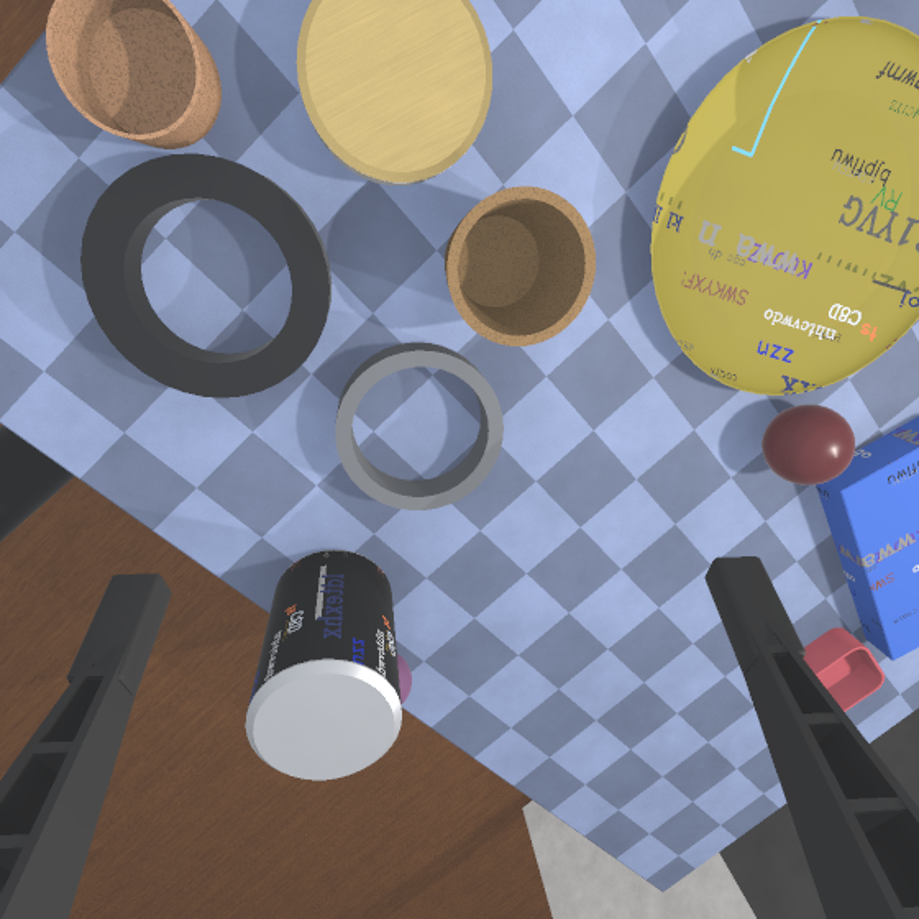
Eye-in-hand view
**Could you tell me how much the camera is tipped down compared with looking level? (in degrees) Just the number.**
67

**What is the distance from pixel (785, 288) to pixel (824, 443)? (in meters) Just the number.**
0.09

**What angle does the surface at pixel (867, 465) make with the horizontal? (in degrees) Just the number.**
89

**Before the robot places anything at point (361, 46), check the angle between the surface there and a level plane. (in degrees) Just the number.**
0

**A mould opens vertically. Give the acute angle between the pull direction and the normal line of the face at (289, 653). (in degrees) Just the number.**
90

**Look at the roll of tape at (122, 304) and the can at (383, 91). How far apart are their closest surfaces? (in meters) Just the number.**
0.03

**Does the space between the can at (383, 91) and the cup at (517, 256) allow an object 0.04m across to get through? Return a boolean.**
false

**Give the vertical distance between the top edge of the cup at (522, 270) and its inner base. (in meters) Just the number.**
0.06

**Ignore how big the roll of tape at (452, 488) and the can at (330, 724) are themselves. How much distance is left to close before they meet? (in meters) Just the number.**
0.05

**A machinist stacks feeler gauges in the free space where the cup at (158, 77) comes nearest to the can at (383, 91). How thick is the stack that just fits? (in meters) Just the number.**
0.04

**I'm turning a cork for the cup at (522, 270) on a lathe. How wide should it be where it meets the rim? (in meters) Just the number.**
0.06

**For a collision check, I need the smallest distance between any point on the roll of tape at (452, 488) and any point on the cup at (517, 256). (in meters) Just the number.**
0.02

